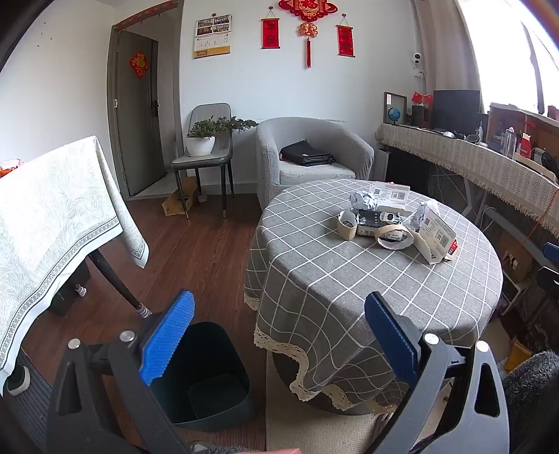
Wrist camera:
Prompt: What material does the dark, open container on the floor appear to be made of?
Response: It appears to be plastic.

Prompt: Depth to the dark green bin at <210, 381>, please.
Response: Approx. 0.53 metres

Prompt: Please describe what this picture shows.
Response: The picture shows two black grippers with blue pads in the foreground of a room containing a round table with a checked cloth and assorted small items, a grey armchair, a chair holding a potted plant, an open bin on the floor, and red hanging decorations on the wall.

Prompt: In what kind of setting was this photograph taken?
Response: The photograph was taken indoors, in a furnished room that appears to be a living area.

Prompt: Camera-wise, point <167, 224> or point <157, 383>, which is closer?
Response: Point <157, 383>

